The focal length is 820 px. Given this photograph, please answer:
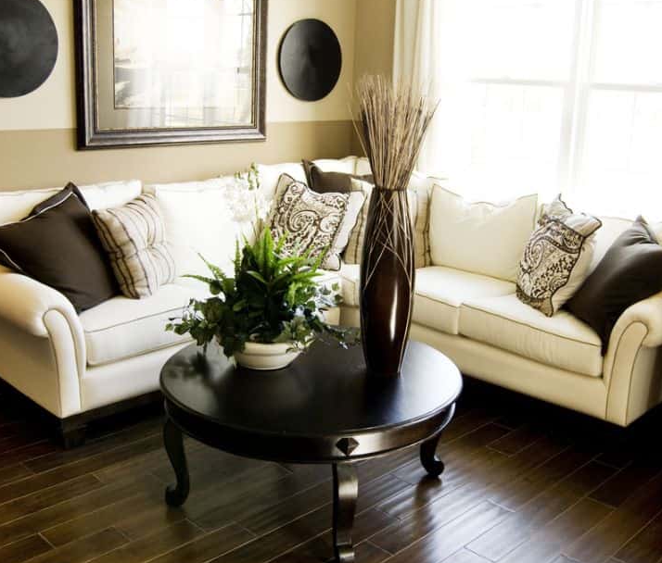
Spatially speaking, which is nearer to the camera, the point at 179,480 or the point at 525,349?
the point at 179,480

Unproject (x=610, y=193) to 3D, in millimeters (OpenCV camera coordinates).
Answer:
(1471, -461, 4278)

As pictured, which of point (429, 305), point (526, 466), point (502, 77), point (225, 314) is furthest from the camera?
point (502, 77)

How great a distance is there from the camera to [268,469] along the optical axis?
3169 mm

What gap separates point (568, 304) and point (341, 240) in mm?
1254

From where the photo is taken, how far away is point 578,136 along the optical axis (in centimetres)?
439

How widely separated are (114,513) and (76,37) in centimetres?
231

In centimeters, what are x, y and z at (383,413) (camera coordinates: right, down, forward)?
(16, 41, 253)

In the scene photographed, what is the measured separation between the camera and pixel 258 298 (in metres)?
2.69

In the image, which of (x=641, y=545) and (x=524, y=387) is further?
(x=524, y=387)

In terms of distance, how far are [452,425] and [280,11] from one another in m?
2.70

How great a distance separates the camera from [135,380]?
3434mm

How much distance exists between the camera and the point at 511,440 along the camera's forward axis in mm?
3520

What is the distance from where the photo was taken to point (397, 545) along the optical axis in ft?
8.85

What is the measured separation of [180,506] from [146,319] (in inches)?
34.6

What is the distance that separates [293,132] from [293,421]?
3009 mm

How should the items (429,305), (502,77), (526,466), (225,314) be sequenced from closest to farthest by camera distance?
(225,314), (526,466), (429,305), (502,77)

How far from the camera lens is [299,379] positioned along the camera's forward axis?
2.76 meters

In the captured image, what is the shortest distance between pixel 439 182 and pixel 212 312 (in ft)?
7.17

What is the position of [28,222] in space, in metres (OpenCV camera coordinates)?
(-1.26, -0.24, 3.40)

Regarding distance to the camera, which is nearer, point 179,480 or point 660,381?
point 179,480

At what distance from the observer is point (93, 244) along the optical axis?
356 cm

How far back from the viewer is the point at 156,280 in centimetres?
366
